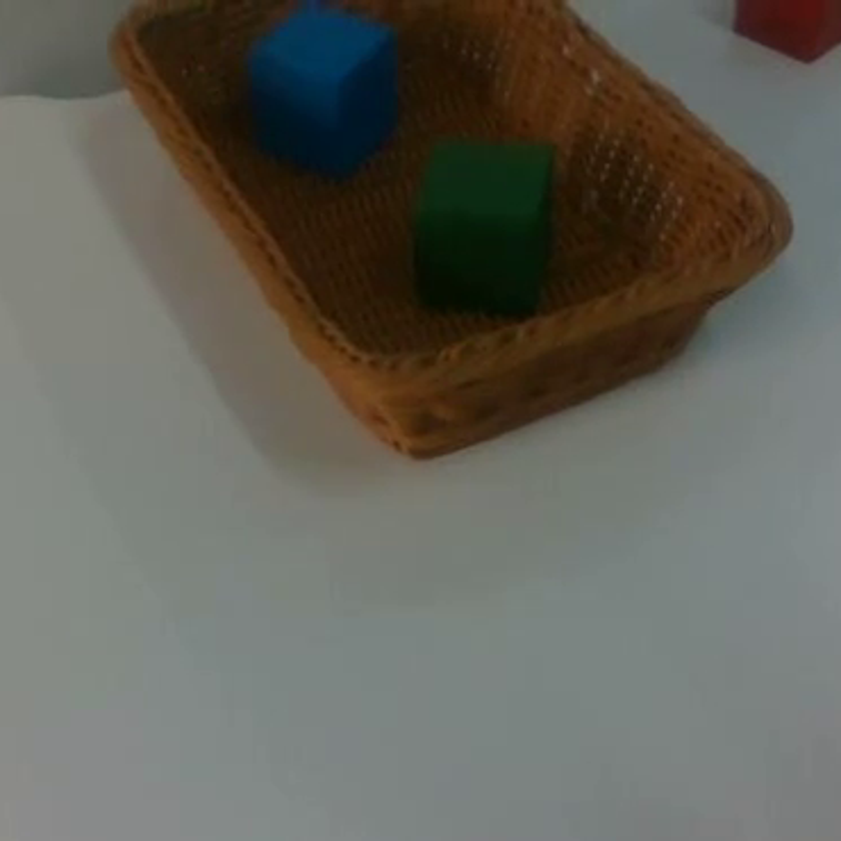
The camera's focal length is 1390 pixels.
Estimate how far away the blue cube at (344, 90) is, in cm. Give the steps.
Actual size ≈ 6.8 cm
Edges: (251, 94), (397, 89)
Apparent size = sqrt((397 - 251)^2 + (94 - 89)^2) = 146 px
Depth = focal length * actual size / apparent size = 1390 * 6.8 / 146 = 64.7 cm
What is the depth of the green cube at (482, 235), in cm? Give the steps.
Actual size ≈ 6.6 cm
Edges: (480, 309), (485, 143)
Apparent size = sqrt((485 - 480)^2 + (309 - 143)^2) = 166 px
Depth = focal length * actual size / apparent size = 1390 * 6.6 / 166 = 55.3 cm
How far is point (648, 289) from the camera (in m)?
0.507
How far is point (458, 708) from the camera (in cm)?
47.2
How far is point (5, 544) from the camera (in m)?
0.527
